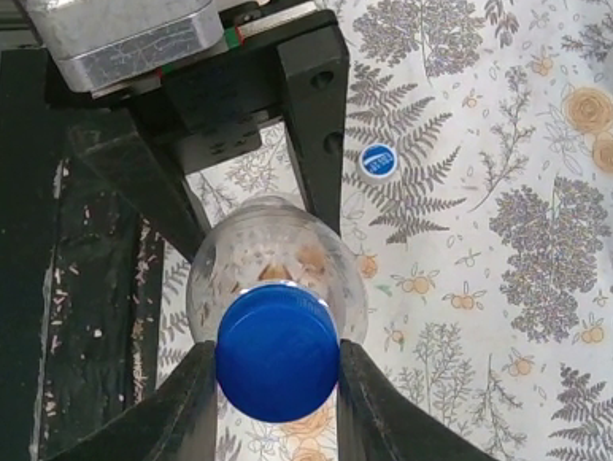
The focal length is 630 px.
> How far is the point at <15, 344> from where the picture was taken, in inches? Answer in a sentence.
From the lens, the point at <15, 344> is about 18.2 in away.
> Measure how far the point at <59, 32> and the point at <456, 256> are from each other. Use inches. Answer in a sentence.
A straight line from the point at <59, 32> to the point at <456, 256> would be 14.9 in long.
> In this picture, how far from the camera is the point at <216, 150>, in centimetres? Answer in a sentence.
From the viewpoint of this photo, the point at <216, 150> is 27.7 cm away.
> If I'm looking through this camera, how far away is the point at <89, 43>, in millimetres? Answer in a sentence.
Looking through the camera, the point at <89, 43> is about 149 mm away.
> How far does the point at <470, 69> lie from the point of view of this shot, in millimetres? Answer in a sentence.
The z-distance from the camera to the point at <470, 69> is 522 mm.
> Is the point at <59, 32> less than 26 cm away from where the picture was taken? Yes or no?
Yes
